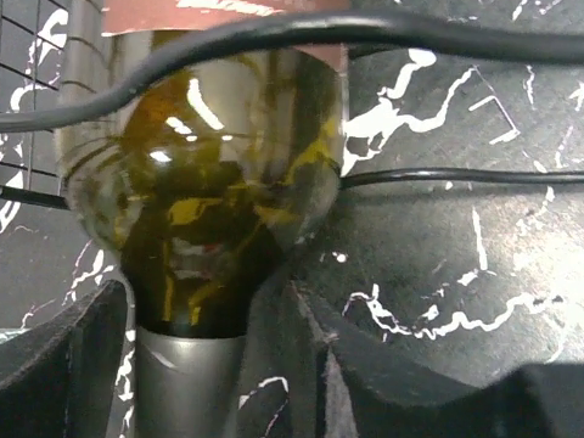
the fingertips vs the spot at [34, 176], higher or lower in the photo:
lower
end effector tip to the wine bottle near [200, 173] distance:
1.9 inches
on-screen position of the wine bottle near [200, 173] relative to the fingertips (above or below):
above
